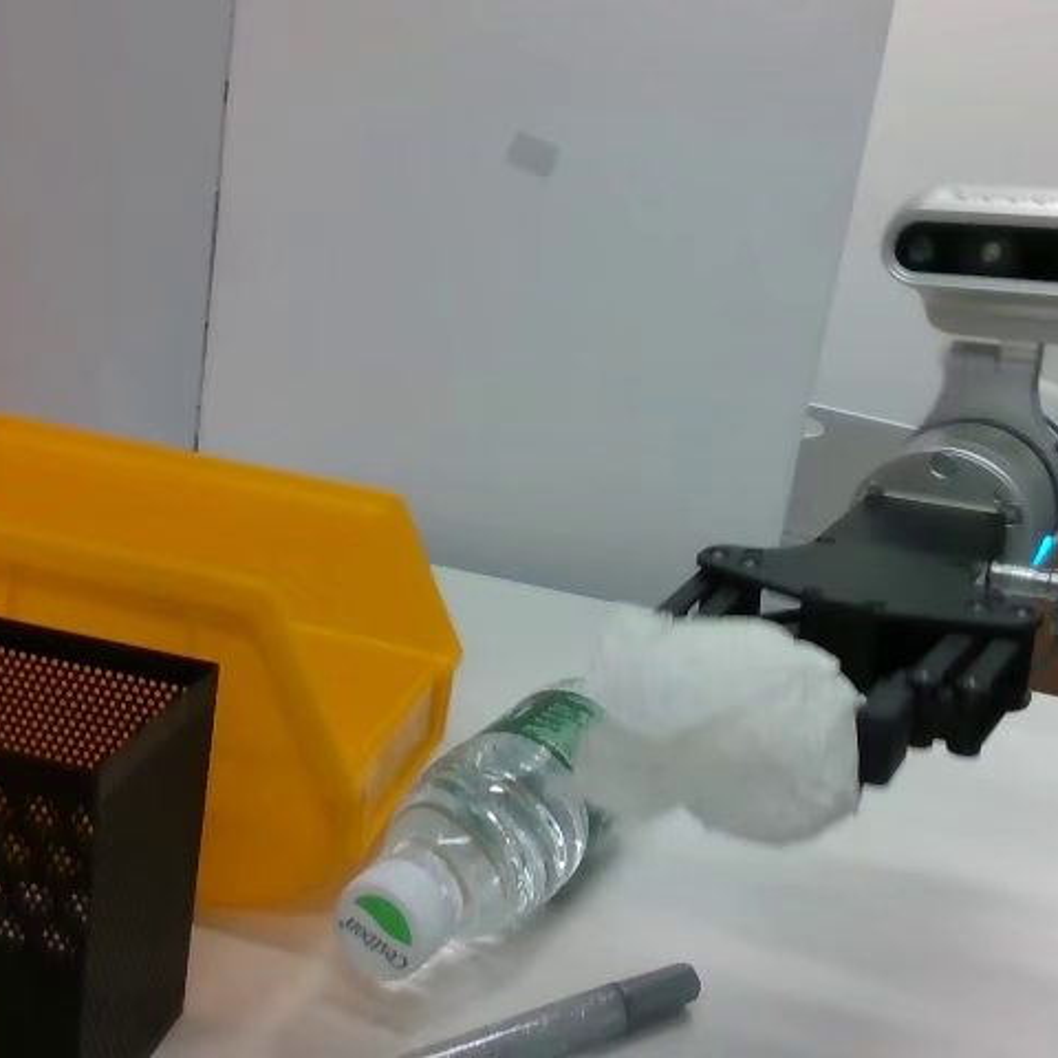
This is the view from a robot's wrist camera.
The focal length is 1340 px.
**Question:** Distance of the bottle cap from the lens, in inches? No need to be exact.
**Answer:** Estimated at 16 inches.

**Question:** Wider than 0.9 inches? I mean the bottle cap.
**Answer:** yes

